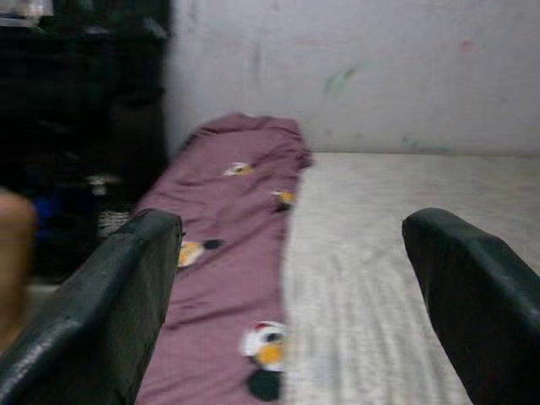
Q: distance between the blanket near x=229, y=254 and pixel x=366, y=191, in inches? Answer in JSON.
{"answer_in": 20.1}
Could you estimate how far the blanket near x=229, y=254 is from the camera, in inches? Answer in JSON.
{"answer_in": 29.1}
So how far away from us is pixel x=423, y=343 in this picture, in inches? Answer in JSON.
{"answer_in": 21.8}
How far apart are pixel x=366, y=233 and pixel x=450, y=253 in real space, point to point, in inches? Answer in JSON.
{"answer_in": 31.2}
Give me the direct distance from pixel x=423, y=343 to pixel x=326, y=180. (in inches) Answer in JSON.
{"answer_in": 25.1}
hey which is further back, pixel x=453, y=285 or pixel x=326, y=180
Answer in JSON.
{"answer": "pixel x=326, y=180"}
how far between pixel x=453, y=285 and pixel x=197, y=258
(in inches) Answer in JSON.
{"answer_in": 27.3}
